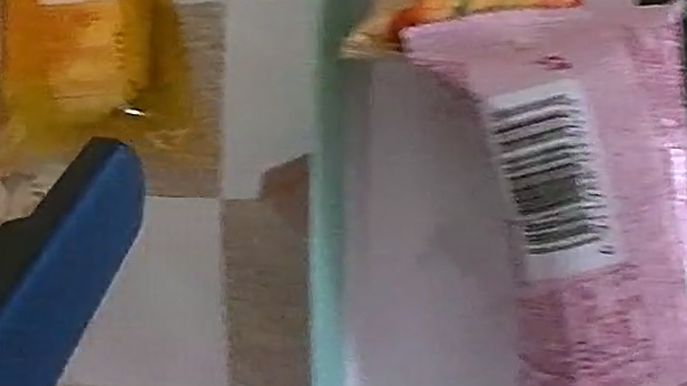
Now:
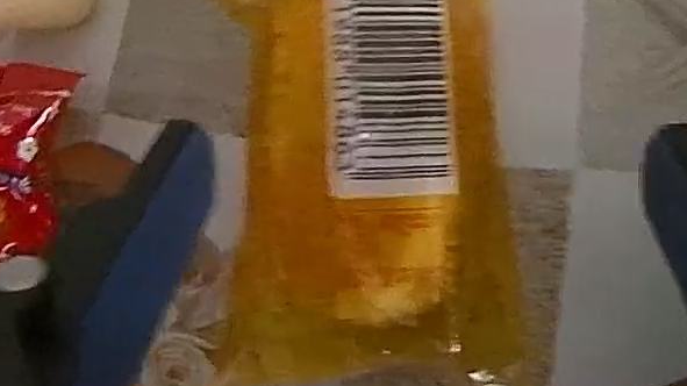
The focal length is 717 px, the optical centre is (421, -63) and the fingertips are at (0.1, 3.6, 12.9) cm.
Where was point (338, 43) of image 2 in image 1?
out of view
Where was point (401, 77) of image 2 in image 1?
out of view
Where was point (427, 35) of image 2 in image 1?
out of view
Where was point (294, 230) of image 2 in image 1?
[21, 34]
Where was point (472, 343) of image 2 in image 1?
[145, 109]
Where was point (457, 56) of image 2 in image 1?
out of view
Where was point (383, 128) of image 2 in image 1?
out of view
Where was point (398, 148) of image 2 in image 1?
out of view
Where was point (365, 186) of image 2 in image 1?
out of view
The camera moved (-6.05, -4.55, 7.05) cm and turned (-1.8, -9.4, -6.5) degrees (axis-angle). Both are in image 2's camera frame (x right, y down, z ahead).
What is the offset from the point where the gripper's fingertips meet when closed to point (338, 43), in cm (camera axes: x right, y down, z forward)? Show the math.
Same point in image 1: out of view, so can't triangulate
Estimated depth ≈ 13.6 cm
Right of the camera = (x − centre x) × depth / focal length = (338 − 421) × 13.6 / 717 = -1.6 cm
Down from the camera = (y − centre y) × depth / focal length = (43 − (-63)) × 13.6 / 717 = 2.0 cm
Offset = (right, down, depth) − fingertips = (-1.6, 2.0, 13.6) − (0.1, 3.6, 12.9) = (-1.7, -1.6, 0.7) cm
Between the fingers? maybe
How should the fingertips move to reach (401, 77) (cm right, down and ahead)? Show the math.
Same point in image 1: out of view, so can't triangulate
Estimated depth ≈ 13.6 cm
Right of the camera = (x − centre x) × depth / focal length = (401 − 421) × 13.6 / 717 = -0.4 cm
Down from the camera = (y − centre y) × depth / focal length = (77 − (-63)) × 13.6 / 717 = 2.7 cm
Offset = (right, down, depth) − fingertips = (-0.4, 2.7, 13.6) − (0.1, 3.6, 12.9) = (-0.5, -0.9, 0.7) cm
Between the fingers? maybe
